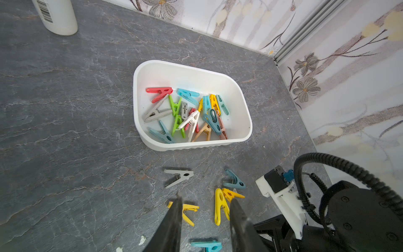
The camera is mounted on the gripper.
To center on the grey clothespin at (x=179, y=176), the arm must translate left.
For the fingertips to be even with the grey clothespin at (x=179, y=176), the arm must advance 13.2 cm.
